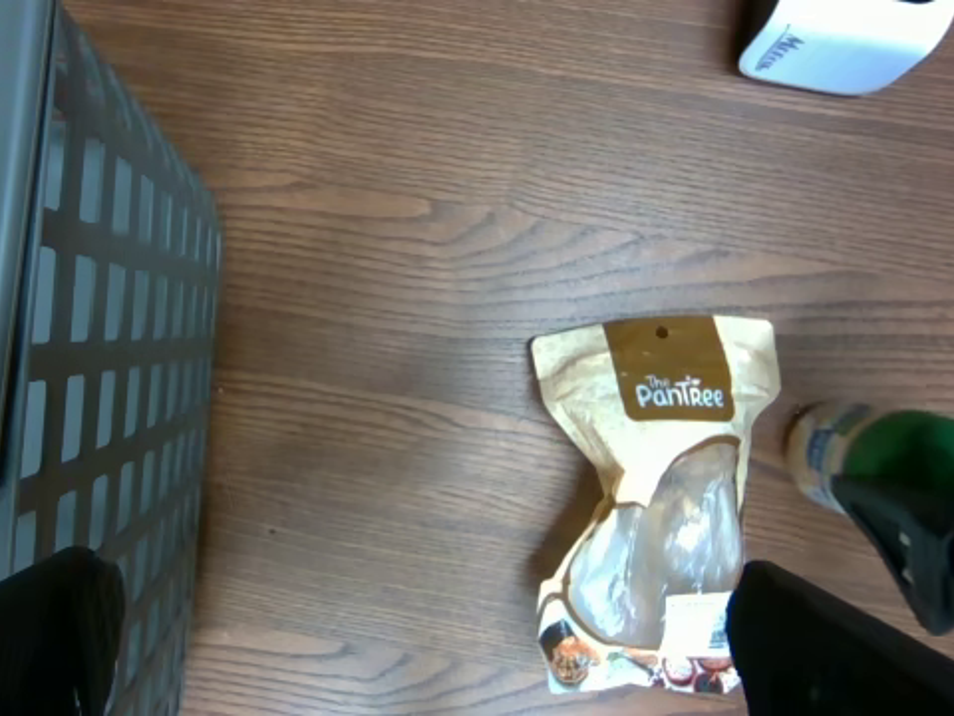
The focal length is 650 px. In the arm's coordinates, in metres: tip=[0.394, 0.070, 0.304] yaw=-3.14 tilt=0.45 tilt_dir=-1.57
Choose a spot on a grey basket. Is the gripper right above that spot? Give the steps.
Grey basket: pixel (4, 245)
Where the gripper would land: (417, 409)
Gap right in the image: about -0.083 m
Gap up in the image: about 0.055 m
Image right, in the arm's axes = (cos(yaw), sin(yaw)) = (cos(-3.14), sin(-3.14)) = (-1.000, -0.002)
Image up, in the arm's axes = (-sin(yaw), cos(yaw)) = (0.002, -1.000)
Move = gap right * image right + gap up * image up = -0.083 * (-1.000, -0.002) + 0.055 * (0.002, -1.000) = (0.083, -0.055) m
Target = tip + move = (0.394, 0.070) + (0.083, -0.055) = (0.477, 0.015) m
Length of the move = sqrt(0.083^2 + (-0.055)^2) = 0.100 m
Lined up (within 0.02 m)? 0.100 >= 0.02, so no
